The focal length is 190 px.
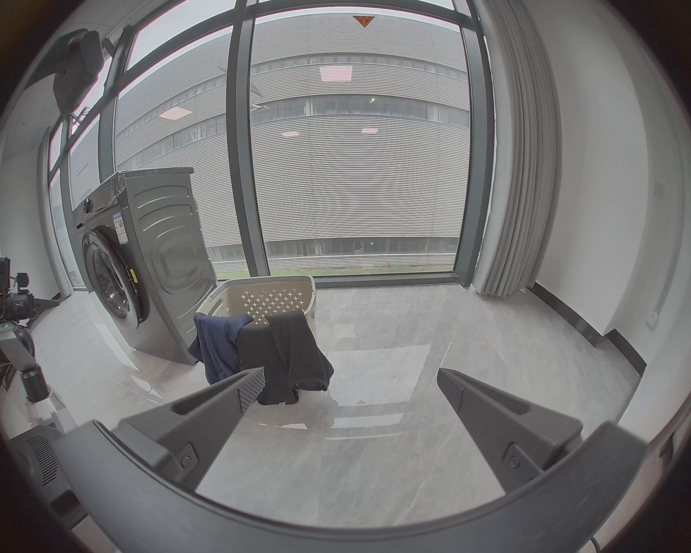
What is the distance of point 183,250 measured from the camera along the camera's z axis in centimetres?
64.6

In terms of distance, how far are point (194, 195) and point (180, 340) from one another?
0.984 meters

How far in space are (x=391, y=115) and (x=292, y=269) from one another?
46.91 inches

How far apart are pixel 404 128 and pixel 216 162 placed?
46.31 inches

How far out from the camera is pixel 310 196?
109.6 cm

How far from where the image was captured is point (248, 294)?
2.289 ft

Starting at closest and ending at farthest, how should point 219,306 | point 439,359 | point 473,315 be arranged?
1. point 219,306
2. point 439,359
3. point 473,315

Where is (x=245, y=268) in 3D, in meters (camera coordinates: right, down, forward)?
(-0.736, -0.055, 1.274)

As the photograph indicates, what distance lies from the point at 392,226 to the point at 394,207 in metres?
0.126

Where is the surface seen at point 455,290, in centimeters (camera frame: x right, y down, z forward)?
(77.5, 9.7, 121.9)

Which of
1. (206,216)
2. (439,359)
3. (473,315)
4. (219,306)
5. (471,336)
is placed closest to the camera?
(219,306)

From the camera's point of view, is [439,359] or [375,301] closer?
[439,359]

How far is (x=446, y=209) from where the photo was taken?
114.9 centimetres

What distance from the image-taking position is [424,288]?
4.093 ft

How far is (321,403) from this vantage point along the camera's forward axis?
0.572 meters

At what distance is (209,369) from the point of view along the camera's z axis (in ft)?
1.622

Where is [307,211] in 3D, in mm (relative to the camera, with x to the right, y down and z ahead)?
(-240, -409, 1138)

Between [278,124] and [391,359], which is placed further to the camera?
[278,124]

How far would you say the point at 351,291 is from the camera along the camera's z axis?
125.2 centimetres

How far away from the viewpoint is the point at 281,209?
1122mm

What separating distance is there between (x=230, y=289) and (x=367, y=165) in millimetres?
988

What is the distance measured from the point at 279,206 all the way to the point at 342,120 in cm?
64.8
